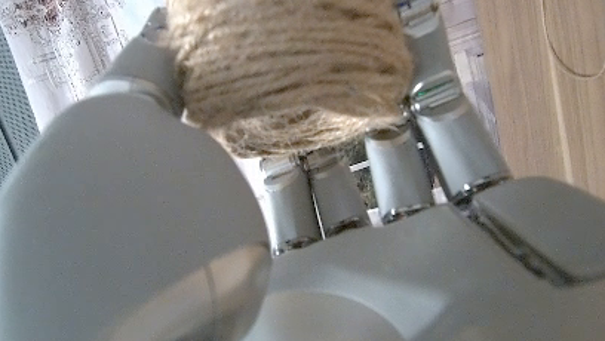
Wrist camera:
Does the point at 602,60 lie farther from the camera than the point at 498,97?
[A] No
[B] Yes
A
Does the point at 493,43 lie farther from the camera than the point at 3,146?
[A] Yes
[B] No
B
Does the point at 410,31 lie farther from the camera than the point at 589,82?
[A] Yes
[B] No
B
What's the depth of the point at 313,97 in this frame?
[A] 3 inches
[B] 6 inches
A
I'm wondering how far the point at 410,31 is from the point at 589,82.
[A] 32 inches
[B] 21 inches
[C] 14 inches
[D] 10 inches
C
